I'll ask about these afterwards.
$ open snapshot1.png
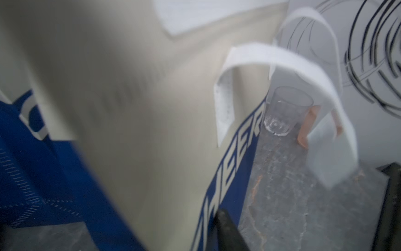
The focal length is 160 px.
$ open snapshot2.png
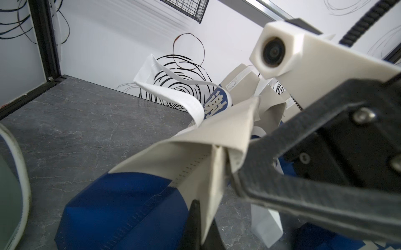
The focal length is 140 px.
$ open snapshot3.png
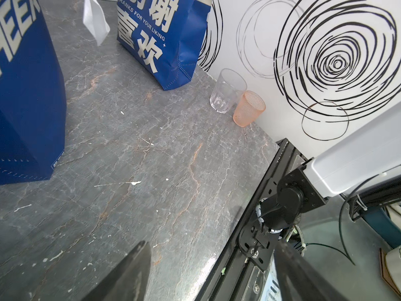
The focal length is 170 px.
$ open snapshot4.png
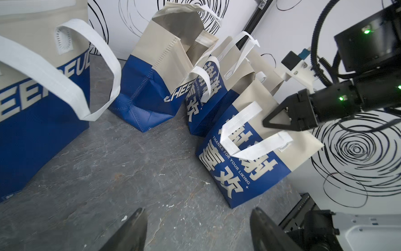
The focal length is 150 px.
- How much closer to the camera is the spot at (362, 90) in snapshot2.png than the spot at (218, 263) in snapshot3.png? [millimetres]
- 217 millimeters
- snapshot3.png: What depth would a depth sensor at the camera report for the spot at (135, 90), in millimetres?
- 413 millimeters
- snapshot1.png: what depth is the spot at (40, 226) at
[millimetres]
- 201 millimeters
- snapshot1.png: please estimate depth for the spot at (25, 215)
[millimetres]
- 179 millimeters
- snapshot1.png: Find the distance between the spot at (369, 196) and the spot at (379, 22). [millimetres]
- 324 millimeters
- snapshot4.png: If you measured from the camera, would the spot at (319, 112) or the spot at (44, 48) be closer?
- the spot at (44, 48)
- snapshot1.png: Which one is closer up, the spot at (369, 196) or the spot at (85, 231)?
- the spot at (85, 231)
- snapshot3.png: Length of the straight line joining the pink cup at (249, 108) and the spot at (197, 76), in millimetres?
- 216 millimeters
